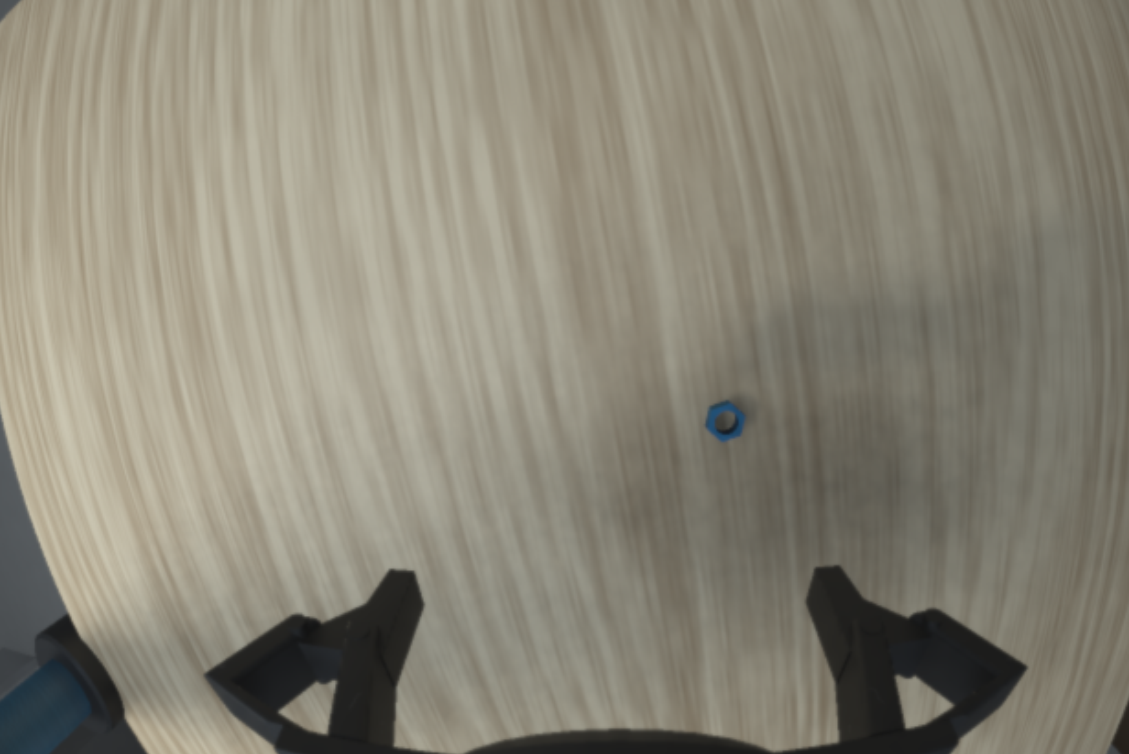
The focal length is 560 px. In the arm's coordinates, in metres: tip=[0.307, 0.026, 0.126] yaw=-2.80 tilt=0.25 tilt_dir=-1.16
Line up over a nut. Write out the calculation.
Nut: at (732, 430)
Going straight down, the gripper lands at: (617, 467)
Gap right in the image ≈ 0.042 m
Gap up in the image ≈ 0.015 m
Image right, in the arm's axes = (cos(yaw), sin(yaw)) = (cos(-2.80), sin(-2.80)) = (-0.942, -0.335)
Image up, in the arm's axes = (-sin(yaw), cos(yaw)) = (0.335, -0.942)
Move = gap right * image right + gap up * image up = 0.042 * (-0.942, -0.335) + 0.015 * (0.335, -0.942) = (-0.035, -0.028) m
Target = tip + move = (0.307, 0.026) + (-0.035, -0.028) = (0.272, -0.002) m
Distance to move = sqrt((-0.035)^2 + (-0.028)^2) = 0.045 m
Lined up already (within 0.02 m)? 0.045 >= 0.02, so no
